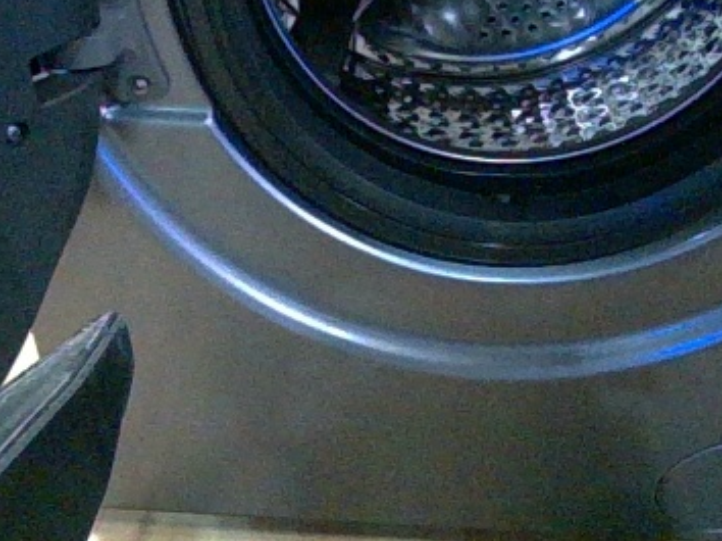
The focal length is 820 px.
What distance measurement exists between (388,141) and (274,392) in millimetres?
194

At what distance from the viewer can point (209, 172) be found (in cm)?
47.7

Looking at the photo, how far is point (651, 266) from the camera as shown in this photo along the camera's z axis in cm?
50.2

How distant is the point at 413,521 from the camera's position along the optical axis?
681 mm

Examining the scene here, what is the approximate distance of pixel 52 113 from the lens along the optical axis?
388 millimetres

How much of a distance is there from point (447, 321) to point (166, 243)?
0.615ft

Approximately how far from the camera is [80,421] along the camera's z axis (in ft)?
0.29

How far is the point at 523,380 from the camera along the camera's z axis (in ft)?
1.83

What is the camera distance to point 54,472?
0.08 metres

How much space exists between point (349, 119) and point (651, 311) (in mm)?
231

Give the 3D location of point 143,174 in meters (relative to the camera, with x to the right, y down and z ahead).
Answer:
(-0.128, -0.057, 0.480)

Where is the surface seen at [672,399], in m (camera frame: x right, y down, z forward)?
(0.214, 0.088, 0.565)

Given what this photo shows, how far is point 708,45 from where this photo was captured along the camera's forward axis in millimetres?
500

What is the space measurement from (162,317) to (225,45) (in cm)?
19.6

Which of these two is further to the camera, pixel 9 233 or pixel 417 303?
pixel 417 303

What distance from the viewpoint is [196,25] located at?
42.3 cm

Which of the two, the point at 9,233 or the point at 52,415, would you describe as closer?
the point at 52,415

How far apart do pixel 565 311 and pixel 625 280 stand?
0.04 m

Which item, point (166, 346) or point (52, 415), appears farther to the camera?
point (166, 346)

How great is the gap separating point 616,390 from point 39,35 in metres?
0.42

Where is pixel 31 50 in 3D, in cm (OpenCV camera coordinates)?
(-14.8, -9.9, 36.0)

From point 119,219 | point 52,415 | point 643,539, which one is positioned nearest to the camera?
point 52,415

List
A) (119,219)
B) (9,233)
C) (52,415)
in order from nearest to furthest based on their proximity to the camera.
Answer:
(52,415), (9,233), (119,219)
